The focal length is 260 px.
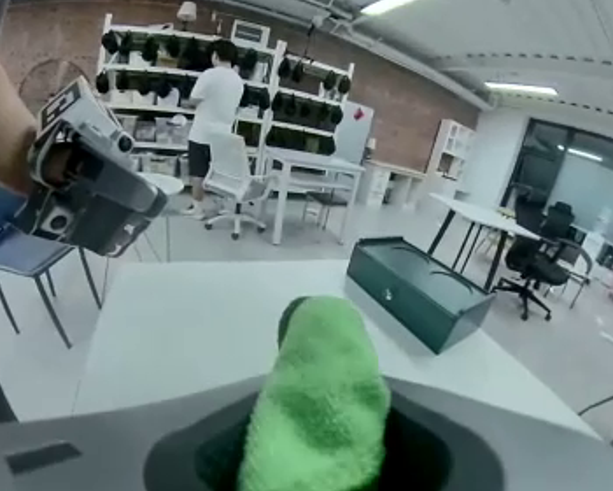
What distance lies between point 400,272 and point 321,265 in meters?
0.17

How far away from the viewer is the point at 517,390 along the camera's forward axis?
0.977 ft

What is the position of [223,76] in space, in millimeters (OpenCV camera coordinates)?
(-728, -1433, 1996)

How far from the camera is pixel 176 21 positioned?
8.177ft

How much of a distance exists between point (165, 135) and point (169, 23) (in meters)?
1.44

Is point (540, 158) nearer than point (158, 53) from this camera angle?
No

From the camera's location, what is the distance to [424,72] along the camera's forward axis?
12.457 ft

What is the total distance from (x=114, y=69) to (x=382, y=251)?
3480mm

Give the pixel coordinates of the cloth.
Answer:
(312, 435)

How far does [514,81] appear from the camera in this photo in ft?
10.63

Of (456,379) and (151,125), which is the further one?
(151,125)

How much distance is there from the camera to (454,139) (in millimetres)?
4666

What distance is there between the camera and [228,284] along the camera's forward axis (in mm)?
432

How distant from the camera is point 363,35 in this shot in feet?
10.50

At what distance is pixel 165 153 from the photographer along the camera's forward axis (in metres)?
3.01

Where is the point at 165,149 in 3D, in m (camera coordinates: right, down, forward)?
(-1.754, -1.169, 2.993)

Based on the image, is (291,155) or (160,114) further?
(160,114)

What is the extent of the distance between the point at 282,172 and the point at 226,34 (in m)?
2.16

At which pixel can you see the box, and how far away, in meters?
(421, 290), 0.389 meters
